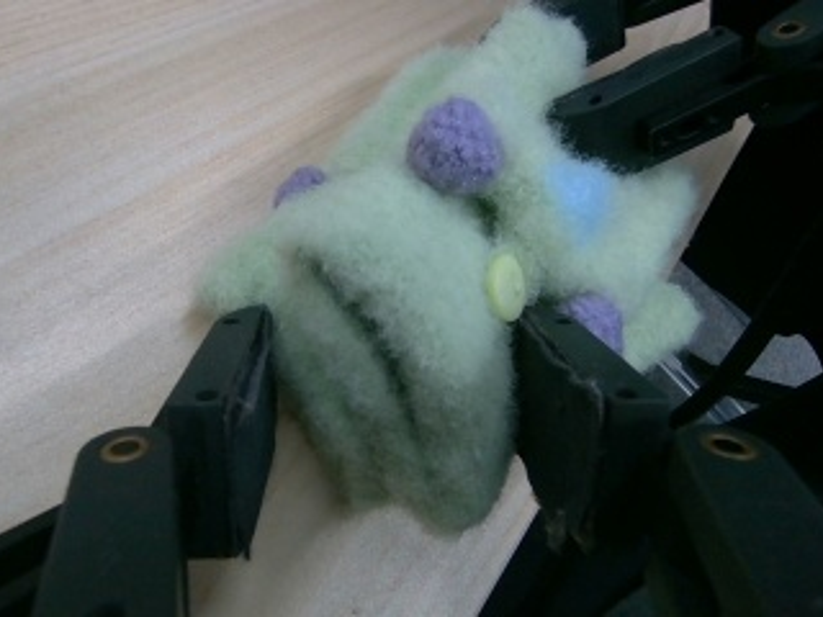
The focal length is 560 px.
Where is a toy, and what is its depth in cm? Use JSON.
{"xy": [453, 224], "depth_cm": 8.7}
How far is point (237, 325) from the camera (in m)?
0.085
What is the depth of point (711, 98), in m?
0.103
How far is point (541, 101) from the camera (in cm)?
10.3
